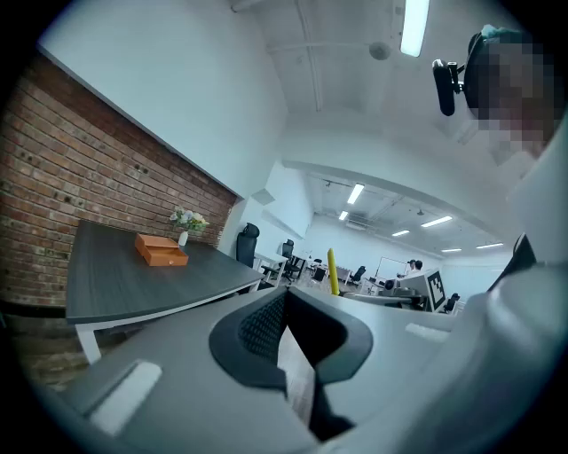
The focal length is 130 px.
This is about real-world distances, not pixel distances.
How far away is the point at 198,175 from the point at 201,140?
1.084 ft

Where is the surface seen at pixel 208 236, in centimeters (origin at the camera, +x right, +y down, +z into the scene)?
(-87.1, 12.4, 140.0)

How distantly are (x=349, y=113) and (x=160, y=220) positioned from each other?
2667 mm

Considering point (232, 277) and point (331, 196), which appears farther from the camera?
point (331, 196)

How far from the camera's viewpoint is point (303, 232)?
5.226 meters

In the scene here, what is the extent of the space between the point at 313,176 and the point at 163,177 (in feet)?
11.286

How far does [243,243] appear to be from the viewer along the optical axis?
1.529 m

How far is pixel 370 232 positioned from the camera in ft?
17.150

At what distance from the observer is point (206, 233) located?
1.371 metres

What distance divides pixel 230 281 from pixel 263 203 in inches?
53.23

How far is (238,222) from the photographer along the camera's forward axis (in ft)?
5.193

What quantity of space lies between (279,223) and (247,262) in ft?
5.798

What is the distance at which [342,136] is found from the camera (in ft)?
4.996

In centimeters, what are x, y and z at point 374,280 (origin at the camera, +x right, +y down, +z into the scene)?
(281.6, 175.2, 361.3)

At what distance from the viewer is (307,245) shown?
5728 millimetres

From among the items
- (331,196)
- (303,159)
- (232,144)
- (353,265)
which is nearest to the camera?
(232,144)

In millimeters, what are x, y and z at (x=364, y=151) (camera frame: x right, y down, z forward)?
(983, -922, 1397)

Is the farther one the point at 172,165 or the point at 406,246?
the point at 406,246

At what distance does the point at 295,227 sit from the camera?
4.088 m

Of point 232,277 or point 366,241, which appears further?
point 366,241

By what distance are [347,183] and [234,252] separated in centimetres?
322.3

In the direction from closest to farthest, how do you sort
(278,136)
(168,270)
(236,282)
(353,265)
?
(168,270)
(236,282)
(278,136)
(353,265)

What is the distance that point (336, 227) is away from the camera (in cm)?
561.3
